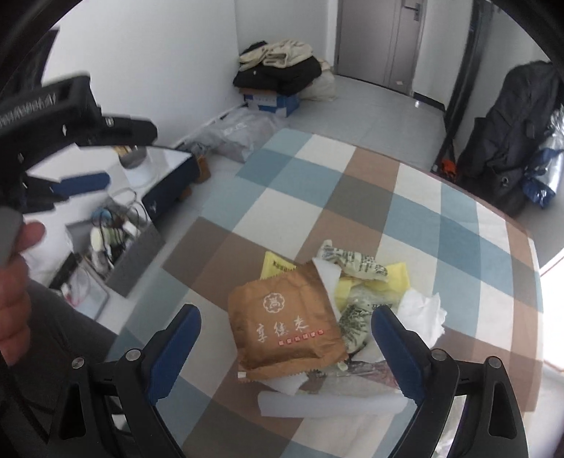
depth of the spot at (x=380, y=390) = 4.5 inches
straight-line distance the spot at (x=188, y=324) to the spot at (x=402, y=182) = 10.4 inches
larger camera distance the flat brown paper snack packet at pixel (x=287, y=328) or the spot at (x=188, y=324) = the flat brown paper snack packet at pixel (x=287, y=328)
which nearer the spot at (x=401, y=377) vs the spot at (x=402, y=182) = the spot at (x=401, y=377)
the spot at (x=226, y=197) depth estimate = 9.2 inches
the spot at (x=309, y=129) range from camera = 45.7 inches
